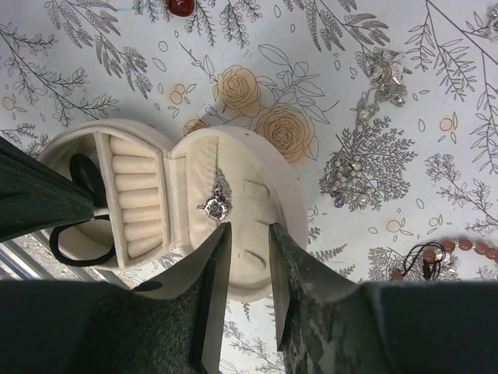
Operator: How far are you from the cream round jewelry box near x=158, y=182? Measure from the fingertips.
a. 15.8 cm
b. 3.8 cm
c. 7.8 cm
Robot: c. 7.8 cm
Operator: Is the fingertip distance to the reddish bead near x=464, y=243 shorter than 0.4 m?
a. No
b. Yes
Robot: b. Yes
